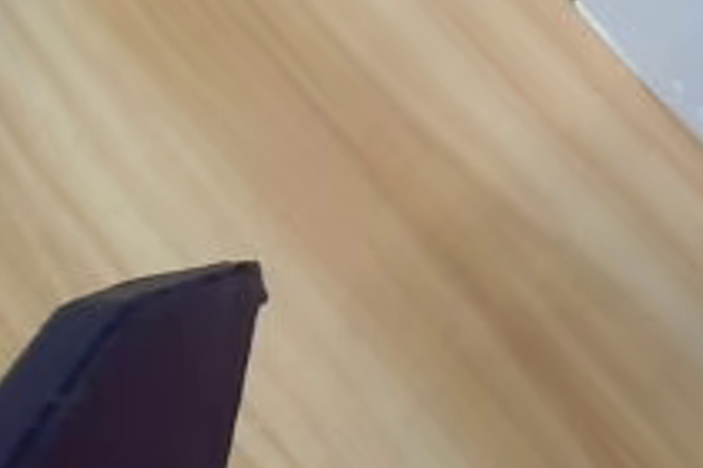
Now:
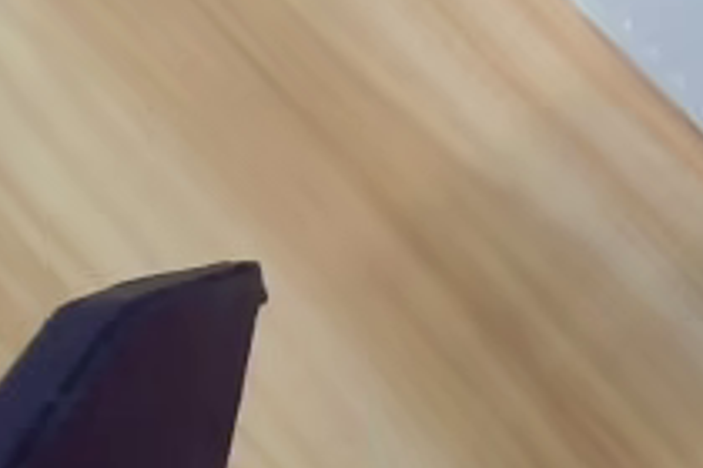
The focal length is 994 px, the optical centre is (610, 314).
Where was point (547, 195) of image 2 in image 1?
[595, 245]
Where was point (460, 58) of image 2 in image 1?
[515, 112]
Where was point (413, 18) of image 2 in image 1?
[471, 73]
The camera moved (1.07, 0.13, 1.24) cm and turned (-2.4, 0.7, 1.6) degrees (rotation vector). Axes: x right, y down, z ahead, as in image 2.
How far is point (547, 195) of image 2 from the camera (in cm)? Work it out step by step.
Same point in image 1: (595, 245)
Lens distortion: small
Corrected for the turn = (595, 245) rotated by (2.4, -0.7, -1.6) degrees = (580, 204)
Parallax in x = 580 - 547 = 33 px
Pixels from centre = 580 - 610 = -30 px
Depth = (focal length * move right - pixels from centre * move ahead) / parallax = (994 * 1.07 - (-30) * 1.24) / 33 = (1063.58 - (-37.2)) / 33 = 1100.78 / 33 = 33.4 cm
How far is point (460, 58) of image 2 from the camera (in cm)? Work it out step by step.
Same point in image 1: (515, 112)
Lens distortion: small
Corrected for the turn = (515, 112) rotated by (2.4, -0.7, -1.6) degrees = (496, 71)
Parallax in x = 496 - 460 = 36 px
Pixels from centre = 496 - 610 = -114 px
Depth = (focal length * move right - pixels from centre * move ahead) / parallax = (994 * 1.07 - (-114) * 1.24) / 36 = (1063.58 - (-141.36)) / 36 = 1204.94 / 36 = 33.5 cm
